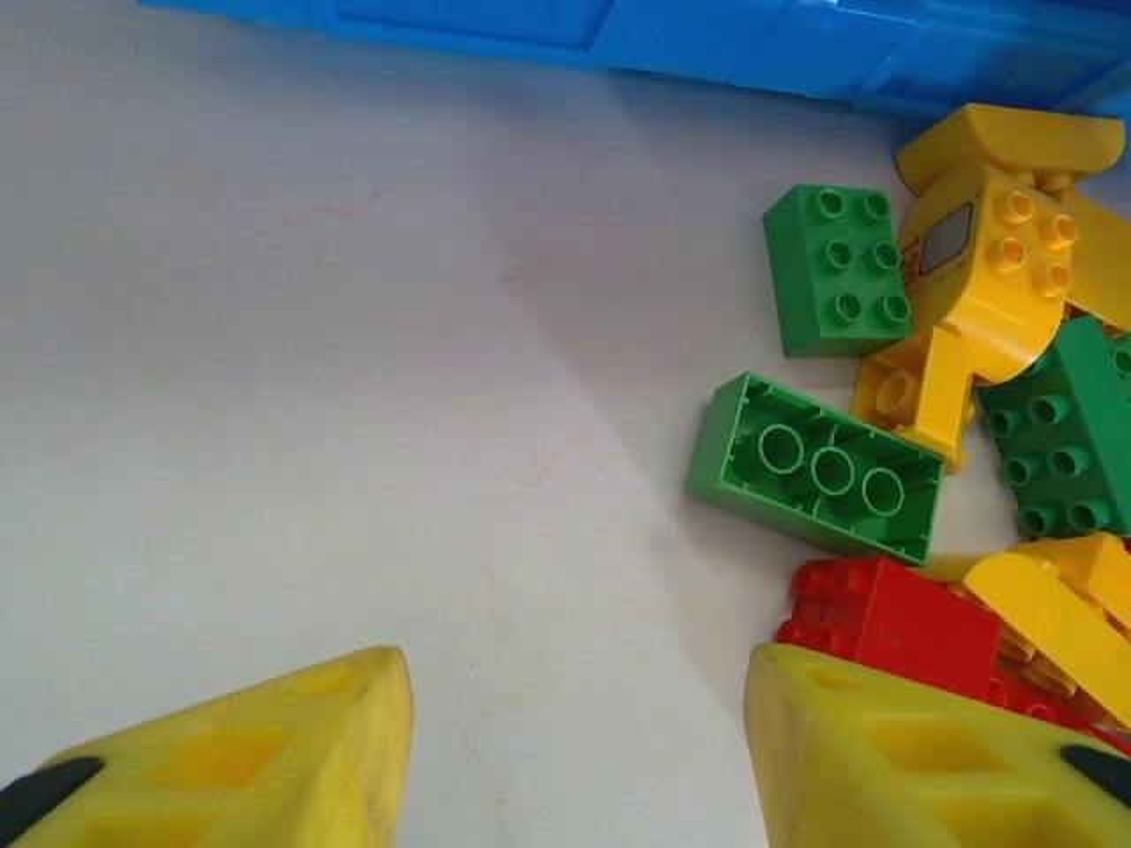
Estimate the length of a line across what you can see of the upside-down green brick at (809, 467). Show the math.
Real size: about 6.7 cm
Endpoints: (700, 426), (933, 514)
Apparent size = sqrt((933 - 700)^2 + (514 - 426)^2) = 249 px
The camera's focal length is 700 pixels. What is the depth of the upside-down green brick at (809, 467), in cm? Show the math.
Distance from the camera = focal length * real size / apparent size = 700 * 6.7 / 249 = 18.8 cm
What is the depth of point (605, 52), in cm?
18.5
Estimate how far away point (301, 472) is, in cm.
16.9
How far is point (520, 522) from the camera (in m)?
0.181
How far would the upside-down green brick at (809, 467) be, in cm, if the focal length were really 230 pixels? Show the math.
Distance from the camera = focal length * real size / apparent size = 230 * 6.7 / 249 = 6.2 cm
